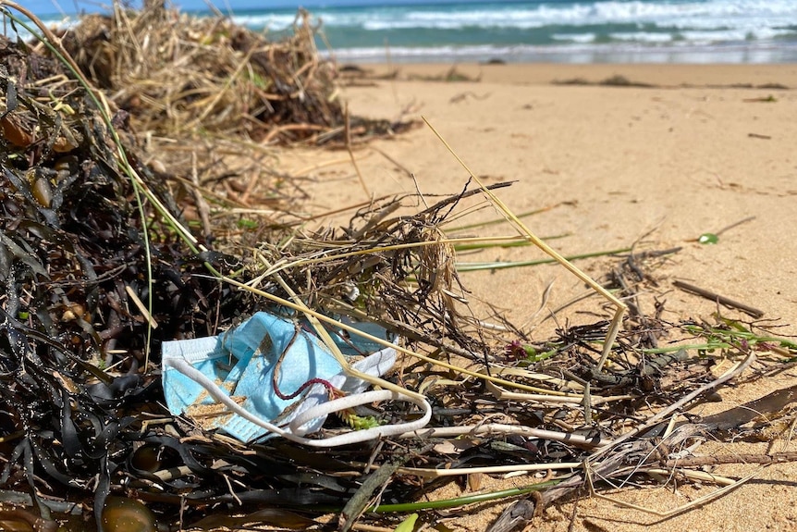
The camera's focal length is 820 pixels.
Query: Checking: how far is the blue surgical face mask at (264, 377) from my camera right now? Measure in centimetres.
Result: About 52 centimetres from the camera.
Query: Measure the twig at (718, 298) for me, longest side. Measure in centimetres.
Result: 8 centimetres, roughly.
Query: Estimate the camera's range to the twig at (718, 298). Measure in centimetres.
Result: I'd estimate 67 centimetres.
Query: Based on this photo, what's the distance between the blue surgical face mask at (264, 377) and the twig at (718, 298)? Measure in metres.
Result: Looks like 0.38 metres.
